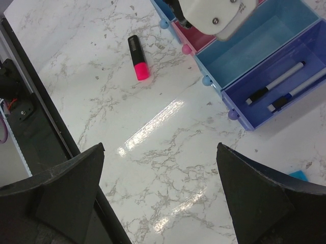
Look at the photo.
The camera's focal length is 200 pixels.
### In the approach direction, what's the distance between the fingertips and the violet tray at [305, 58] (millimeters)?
around 217mm

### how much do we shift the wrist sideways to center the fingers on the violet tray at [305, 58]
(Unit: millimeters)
right: 248mm

